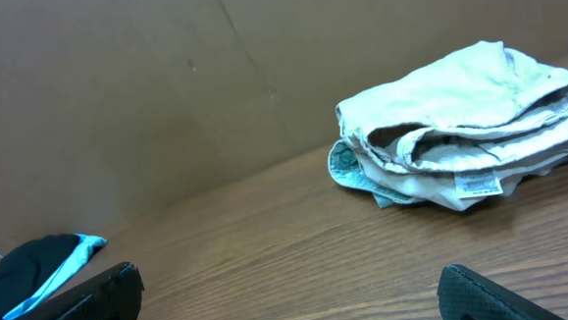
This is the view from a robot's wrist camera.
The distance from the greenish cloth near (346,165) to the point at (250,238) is 18.1 cm.
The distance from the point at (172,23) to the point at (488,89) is 48.9 cm.
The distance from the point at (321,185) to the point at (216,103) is 25.8 cm.
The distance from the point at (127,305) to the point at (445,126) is 33.8 cm.
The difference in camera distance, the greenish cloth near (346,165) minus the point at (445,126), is 14.8 cm.
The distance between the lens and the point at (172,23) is 54.2 cm.
